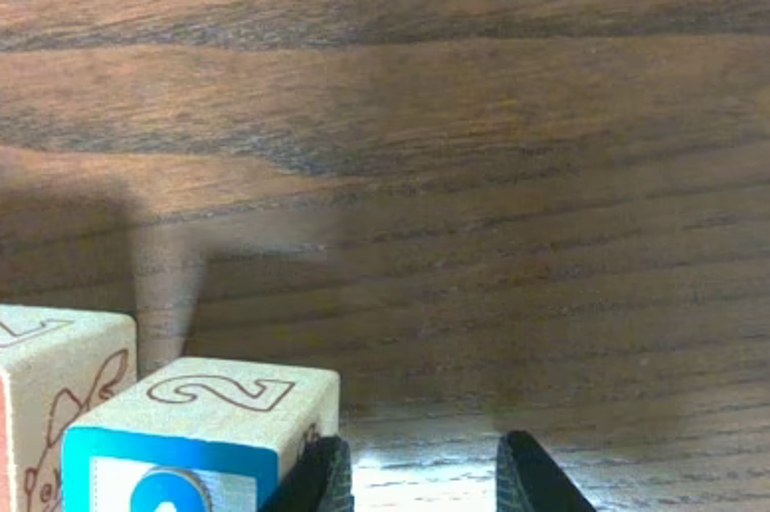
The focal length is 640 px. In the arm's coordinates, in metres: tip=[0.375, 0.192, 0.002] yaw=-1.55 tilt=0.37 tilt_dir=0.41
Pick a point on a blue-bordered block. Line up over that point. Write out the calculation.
Blue-bordered block: pixel (181, 451)
Going straight down, the gripper lands at: (426, 448)
Gap right in the picture: about -0.026 m
Gap up in the picture: about 0.012 m
Picture right, in the arm's axes = (cos(yaw), sin(yaw)) = (cos(-1.55), sin(-1.55)) = (0.021, -1.000)
Picture up, in the arm's axes = (-sin(yaw), cos(yaw)) = (1.000, 0.021)
Move = gap right * picture right + gap up * picture up = -0.026 * (0.021, -1.000) + 0.012 * (1.000, 0.021) = (0.011, 0.026) m
New position = tip + move = (0.375, 0.192) + (0.011, 0.026) = (0.386, 0.218) m
Length of the move = sqrt(0.011^2 + 0.026^2) = 0.028 m
Lined up already (within 0.02 m)? 0.028 >= 0.02, so no
